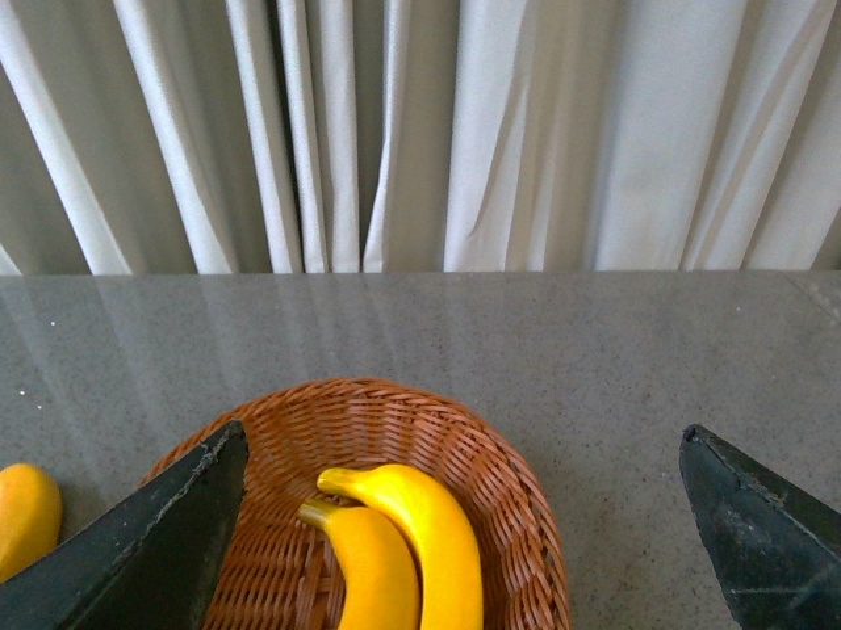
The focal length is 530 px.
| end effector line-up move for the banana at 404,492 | Left: 1.9 cm / down: 17.8 cm |
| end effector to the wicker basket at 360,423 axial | 20.9 cm |
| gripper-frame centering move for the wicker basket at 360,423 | Left: 5.1 cm / down: 17.9 cm |
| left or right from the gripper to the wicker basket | Left |
